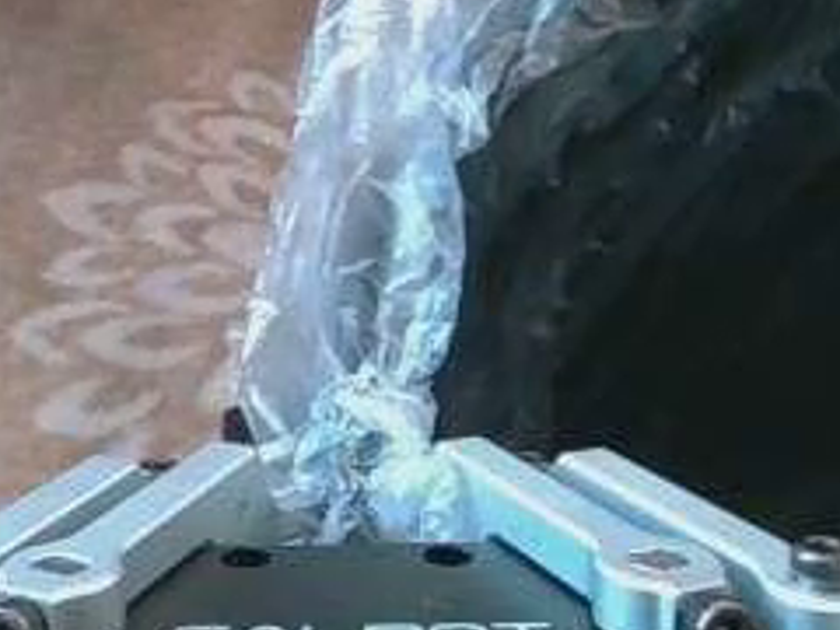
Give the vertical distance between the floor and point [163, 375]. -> Roughly 0.0 in.
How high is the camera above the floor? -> Roughly 19.9 in.
